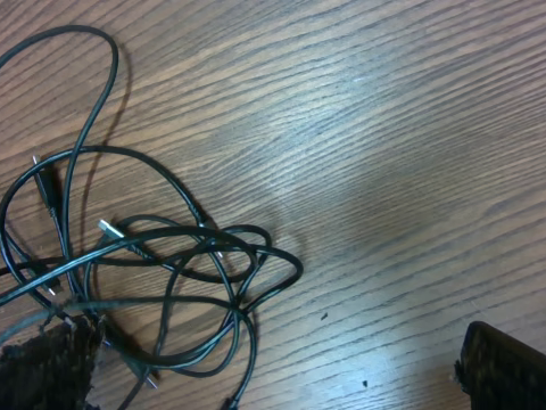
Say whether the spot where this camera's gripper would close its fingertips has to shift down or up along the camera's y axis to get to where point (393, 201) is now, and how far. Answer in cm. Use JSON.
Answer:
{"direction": "up", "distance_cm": 3.7}

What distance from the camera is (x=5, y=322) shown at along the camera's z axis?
1.061 feet

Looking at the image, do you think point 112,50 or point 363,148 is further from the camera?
point 112,50

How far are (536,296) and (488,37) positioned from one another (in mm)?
168

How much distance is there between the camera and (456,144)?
23.1 centimetres

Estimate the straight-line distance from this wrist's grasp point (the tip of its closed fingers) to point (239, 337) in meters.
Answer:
0.199

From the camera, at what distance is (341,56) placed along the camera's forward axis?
0.778ft

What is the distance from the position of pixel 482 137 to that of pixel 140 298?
0.891 feet

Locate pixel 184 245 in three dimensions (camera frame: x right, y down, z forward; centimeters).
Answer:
(-6.6, 3.0, 27.9)

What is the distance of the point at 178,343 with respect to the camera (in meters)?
0.292

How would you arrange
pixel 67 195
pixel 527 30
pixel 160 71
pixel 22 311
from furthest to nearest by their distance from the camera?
pixel 22 311 > pixel 67 195 > pixel 160 71 > pixel 527 30

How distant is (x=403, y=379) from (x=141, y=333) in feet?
0.665

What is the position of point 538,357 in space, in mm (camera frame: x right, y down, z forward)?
(53, 30, 71)

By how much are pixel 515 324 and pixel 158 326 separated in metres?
0.258

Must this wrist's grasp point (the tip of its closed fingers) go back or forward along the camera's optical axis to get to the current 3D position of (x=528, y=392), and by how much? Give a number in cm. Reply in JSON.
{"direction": "back", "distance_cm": 2.5}

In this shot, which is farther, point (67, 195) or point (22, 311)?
point (22, 311)

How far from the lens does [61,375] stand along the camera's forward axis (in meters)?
0.081

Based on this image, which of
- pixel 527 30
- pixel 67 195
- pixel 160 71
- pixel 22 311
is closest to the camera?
pixel 527 30

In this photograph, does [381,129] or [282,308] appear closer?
[381,129]

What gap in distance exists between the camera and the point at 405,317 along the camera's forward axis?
25.4cm

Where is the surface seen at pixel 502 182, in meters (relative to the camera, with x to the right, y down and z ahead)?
(0.146, -0.014, 0.229)

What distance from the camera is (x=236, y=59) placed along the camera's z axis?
25.1 cm

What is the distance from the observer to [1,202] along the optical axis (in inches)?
11.77

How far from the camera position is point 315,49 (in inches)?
9.45

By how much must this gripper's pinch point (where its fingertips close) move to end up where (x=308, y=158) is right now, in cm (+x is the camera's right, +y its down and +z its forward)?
(2.2, -6.6, 15.6)

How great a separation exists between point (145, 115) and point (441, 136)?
206 mm

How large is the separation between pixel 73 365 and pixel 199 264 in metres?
0.195
